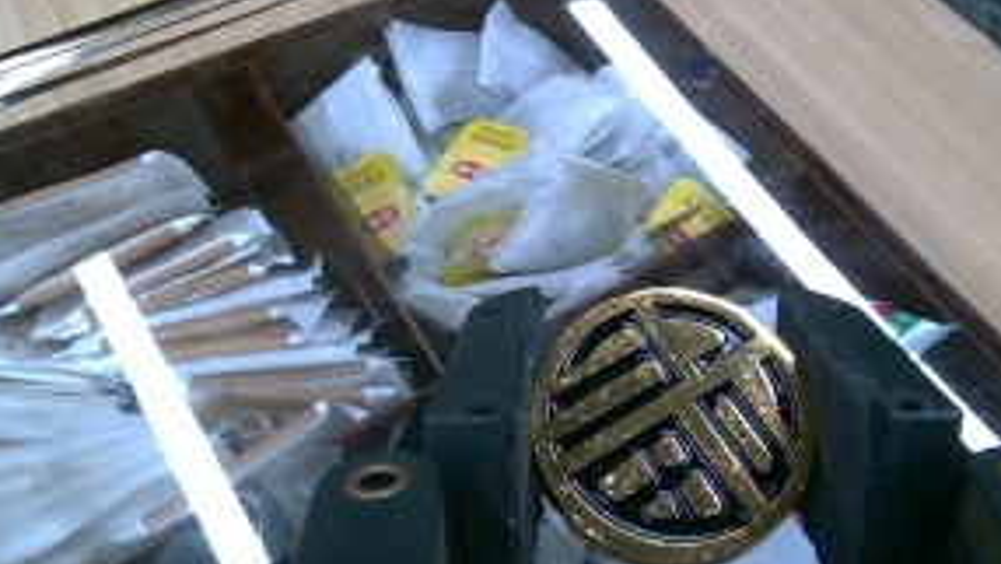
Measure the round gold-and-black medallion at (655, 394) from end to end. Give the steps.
Physical size ≈ 3.4 cm
Edge pixels: (609, 301), (736, 555)
Size in pixels = √((736 − 609)² + (555 − 301)²) = 284 px
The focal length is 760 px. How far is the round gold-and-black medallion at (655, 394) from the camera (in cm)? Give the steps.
Distance = focal length × physical size / size in pixels = 760 × 3.4 / 284 = 9.1 cm
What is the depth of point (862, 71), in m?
0.343
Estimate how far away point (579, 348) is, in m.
0.095
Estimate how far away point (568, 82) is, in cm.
25.6
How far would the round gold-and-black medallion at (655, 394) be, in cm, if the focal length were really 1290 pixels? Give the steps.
Distance = focal length × physical size / size in pixels = 1290 × 3.4 / 284 = 15.4 cm
